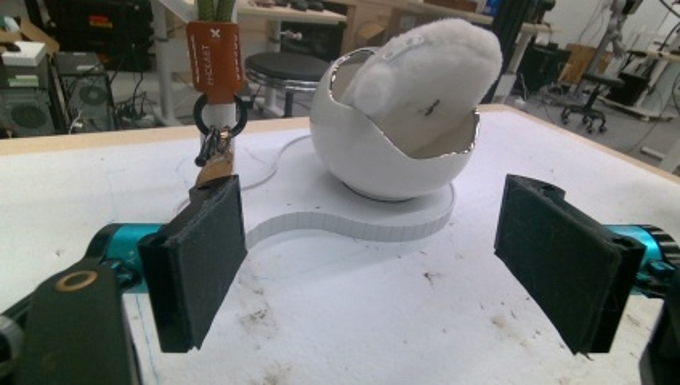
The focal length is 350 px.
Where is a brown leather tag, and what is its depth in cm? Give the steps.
Pixel: (214, 42)
Opposite edges: (211, 23), (219, 102)
Size in pixels = sqrt((219 - 211)^2 + (102 - 23)^2) = 79 px
Actual size: about 4.0 cm
Depth = focal length * actual size / size in pixels = 350 * 4.0 / 79 = 17.7 cm
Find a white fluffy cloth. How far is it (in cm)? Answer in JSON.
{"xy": [420, 84], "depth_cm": 22.2}
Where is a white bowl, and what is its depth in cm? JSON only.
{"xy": [384, 174], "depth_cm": 24.5}
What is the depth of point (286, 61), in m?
1.175
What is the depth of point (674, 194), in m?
0.443
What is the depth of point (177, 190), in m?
0.272
